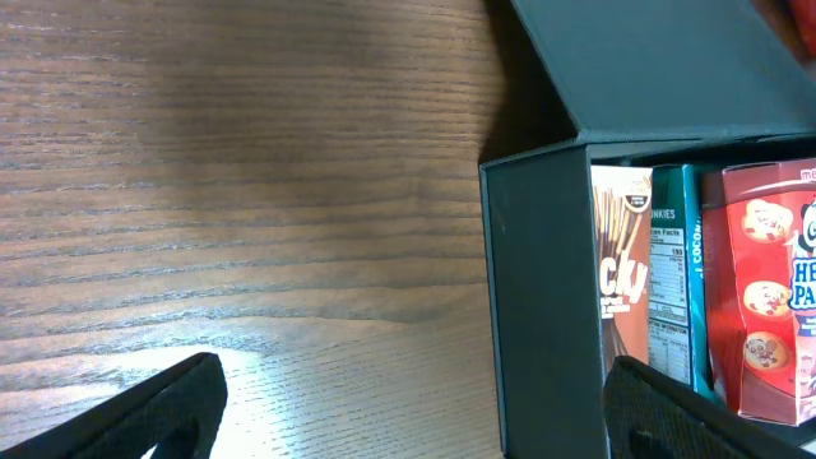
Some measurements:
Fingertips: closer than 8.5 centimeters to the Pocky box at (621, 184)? No.
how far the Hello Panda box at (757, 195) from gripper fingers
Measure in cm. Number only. 22.6
